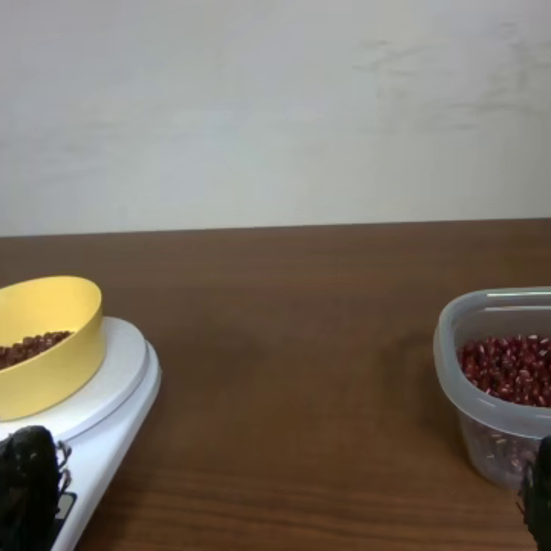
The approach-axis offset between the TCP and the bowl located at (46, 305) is 26.6 cm.
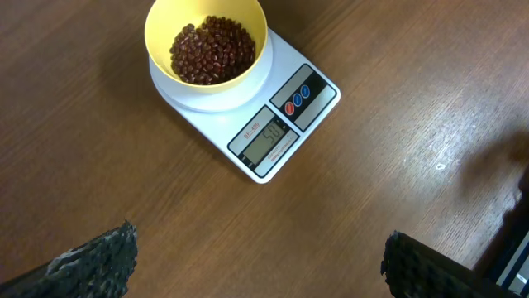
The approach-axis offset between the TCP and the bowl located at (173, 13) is 24.9 cm.
